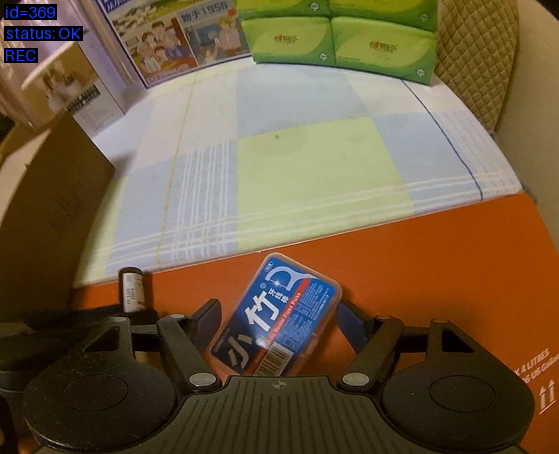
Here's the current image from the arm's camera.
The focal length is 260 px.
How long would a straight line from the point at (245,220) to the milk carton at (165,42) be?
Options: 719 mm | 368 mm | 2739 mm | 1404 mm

368 mm

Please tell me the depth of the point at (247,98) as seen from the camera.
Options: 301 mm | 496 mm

301 mm

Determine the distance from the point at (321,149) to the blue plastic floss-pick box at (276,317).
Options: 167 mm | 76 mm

167 mm

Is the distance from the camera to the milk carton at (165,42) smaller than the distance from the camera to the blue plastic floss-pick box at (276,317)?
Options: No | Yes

No

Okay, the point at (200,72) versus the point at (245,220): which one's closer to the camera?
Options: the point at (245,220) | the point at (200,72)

the point at (245,220)

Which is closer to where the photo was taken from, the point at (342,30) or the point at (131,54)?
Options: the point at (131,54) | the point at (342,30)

the point at (342,30)

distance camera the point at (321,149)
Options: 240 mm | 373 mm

240 mm

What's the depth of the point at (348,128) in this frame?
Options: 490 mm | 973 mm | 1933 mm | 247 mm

247 mm

